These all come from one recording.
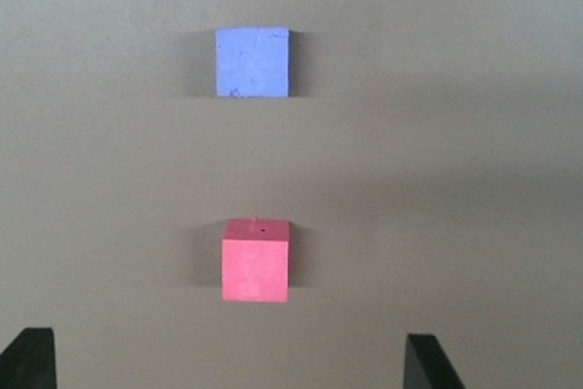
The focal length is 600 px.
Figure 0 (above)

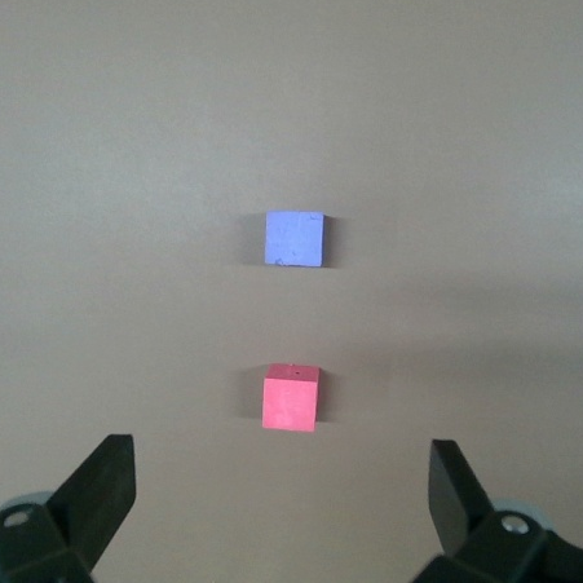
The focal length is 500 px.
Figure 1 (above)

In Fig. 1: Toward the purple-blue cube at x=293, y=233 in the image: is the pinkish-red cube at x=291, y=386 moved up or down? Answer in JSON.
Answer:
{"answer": "up"}
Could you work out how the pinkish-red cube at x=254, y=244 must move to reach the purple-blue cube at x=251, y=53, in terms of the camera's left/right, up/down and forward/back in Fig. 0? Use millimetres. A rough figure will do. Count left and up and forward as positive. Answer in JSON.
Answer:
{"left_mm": 2, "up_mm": 168, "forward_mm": -32}
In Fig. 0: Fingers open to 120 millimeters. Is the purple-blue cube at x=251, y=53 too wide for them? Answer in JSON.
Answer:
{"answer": false}
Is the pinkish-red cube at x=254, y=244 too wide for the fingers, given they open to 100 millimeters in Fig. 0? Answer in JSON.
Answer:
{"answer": false}
